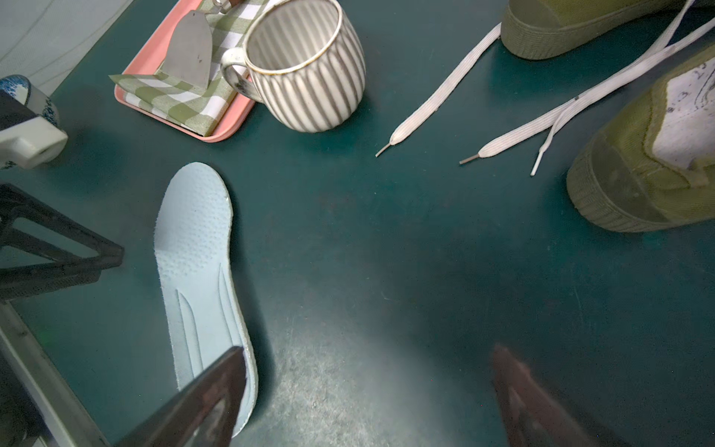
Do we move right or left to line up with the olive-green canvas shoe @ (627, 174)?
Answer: Right
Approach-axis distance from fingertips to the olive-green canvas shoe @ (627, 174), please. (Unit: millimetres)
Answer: 80 mm
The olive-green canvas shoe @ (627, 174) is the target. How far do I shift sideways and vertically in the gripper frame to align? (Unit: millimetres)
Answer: Right: 154 mm, up: 45 mm
